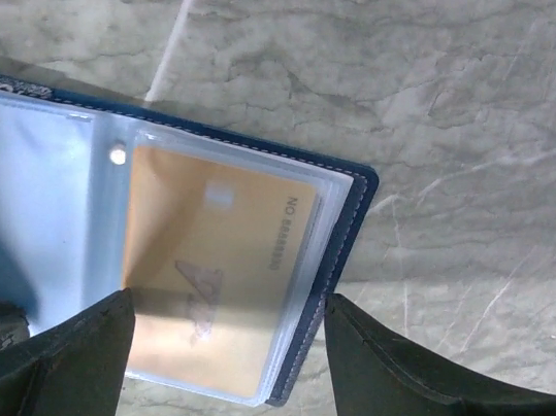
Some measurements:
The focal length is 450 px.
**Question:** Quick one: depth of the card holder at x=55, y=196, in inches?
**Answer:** 5.4 in

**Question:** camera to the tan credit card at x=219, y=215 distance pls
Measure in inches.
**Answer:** 5.5 in

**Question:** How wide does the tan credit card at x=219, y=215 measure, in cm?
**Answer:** 5.6 cm

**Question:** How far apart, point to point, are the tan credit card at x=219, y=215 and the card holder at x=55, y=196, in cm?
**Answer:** 5.1 cm

